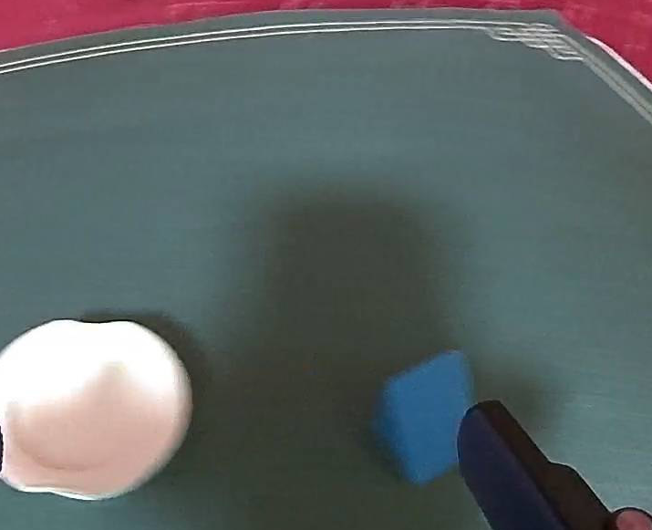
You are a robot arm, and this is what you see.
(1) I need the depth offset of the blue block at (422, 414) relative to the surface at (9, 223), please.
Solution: -67 mm
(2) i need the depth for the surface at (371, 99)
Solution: 324 mm
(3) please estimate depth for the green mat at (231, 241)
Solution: 229 mm
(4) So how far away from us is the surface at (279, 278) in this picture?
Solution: 217 mm
